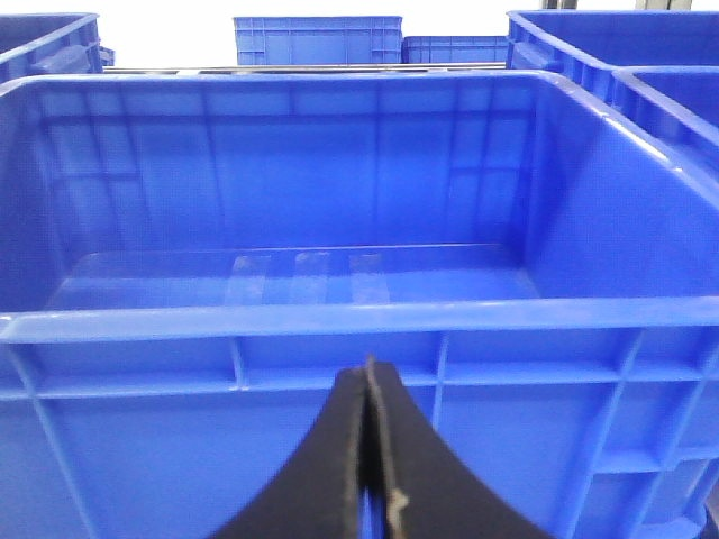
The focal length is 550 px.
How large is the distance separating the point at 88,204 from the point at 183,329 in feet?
1.16

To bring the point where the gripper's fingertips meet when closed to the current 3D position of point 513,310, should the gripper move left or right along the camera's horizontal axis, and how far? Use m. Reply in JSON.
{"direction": "right", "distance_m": 0.046}

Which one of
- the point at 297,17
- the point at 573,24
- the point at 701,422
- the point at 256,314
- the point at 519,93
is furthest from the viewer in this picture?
the point at 297,17

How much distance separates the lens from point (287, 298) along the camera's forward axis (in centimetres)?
43.3

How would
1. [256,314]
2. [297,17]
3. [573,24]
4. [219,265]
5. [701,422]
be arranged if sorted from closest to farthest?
[256,314] < [701,422] < [219,265] < [573,24] < [297,17]

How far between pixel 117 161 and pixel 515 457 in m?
0.38

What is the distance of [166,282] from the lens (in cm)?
45.1

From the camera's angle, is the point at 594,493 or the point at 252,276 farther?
the point at 252,276

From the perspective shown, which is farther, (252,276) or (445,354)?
(252,276)

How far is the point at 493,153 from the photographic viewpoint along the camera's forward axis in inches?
17.83

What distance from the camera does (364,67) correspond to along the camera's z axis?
92.0 centimetres

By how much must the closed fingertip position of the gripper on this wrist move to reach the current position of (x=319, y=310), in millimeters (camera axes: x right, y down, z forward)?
(-15, -16, 53)

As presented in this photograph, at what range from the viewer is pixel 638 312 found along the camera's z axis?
6.68 inches

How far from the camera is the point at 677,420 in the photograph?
0.20 meters

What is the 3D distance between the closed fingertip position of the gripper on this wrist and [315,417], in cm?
7.9

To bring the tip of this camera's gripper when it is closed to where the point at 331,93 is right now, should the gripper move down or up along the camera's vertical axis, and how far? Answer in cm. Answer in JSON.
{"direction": "up", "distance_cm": 15.7}

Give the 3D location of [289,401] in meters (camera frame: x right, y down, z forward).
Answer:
(-0.025, 0.049, 0.186)

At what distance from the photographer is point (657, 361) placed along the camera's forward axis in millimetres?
184

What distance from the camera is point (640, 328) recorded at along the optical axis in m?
0.17

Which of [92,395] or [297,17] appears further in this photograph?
[297,17]

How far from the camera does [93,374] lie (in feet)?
0.58

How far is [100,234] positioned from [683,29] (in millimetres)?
729

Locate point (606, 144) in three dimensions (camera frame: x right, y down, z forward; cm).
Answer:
(14.3, -6.7, 32.8)

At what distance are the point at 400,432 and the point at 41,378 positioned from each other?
0.14 m

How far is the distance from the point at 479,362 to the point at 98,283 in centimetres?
37.0

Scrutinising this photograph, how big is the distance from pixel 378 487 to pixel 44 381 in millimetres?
135

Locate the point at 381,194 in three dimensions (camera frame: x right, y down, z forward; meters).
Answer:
(0.015, -0.054, 0.468)
